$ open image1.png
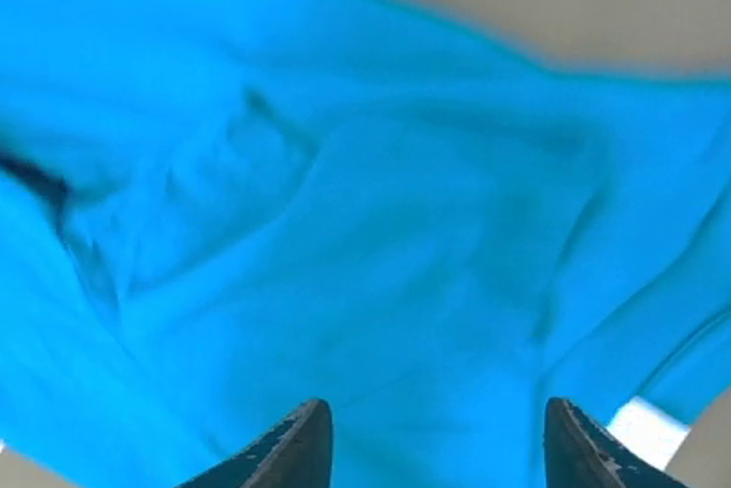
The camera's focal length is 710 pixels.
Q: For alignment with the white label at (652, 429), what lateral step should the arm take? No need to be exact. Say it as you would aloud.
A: Right: eight centimetres.
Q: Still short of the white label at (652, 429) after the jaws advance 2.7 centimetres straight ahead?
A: Yes.
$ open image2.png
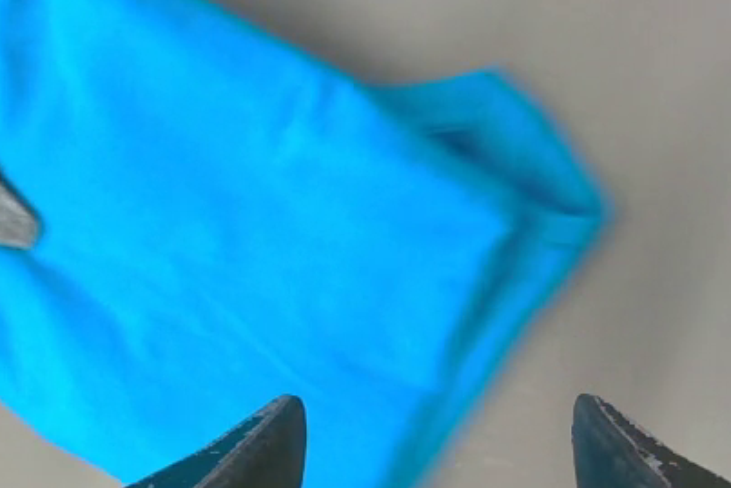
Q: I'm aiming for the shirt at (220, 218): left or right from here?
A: Left.
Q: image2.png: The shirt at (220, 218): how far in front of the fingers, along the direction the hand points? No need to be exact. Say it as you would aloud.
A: Eleven centimetres.
